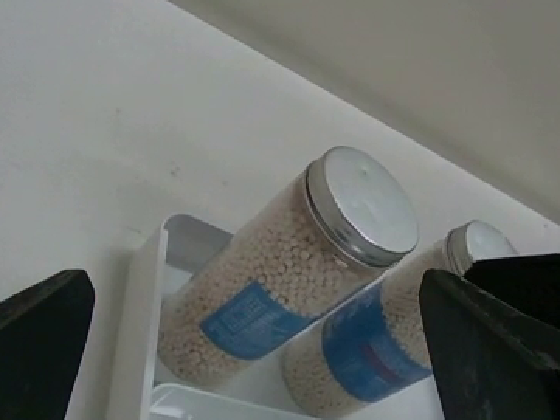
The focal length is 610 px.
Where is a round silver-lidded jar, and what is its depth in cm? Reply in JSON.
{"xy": [340, 223], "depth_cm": 24.6}
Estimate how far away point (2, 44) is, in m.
0.40
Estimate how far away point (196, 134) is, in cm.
46.6
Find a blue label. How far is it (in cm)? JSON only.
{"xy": [368, 361], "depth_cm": 33.3}
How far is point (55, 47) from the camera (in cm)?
42.5
